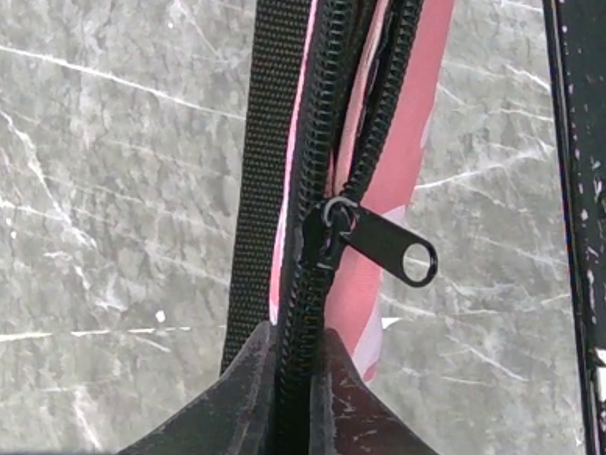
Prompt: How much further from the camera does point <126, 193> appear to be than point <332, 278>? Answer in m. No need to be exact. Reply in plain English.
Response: by 0.34 meters

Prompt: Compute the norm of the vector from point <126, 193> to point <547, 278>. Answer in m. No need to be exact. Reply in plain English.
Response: Somewhere around 0.28 meters.

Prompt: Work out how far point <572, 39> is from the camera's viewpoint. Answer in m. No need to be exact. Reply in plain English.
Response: Looks like 0.42 meters.

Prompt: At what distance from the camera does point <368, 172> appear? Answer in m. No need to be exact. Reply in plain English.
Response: It's 0.12 meters away.

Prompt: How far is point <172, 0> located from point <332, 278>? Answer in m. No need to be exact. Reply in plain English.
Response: About 0.41 meters.

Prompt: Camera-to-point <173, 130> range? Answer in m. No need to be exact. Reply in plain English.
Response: Roughly 0.46 meters.

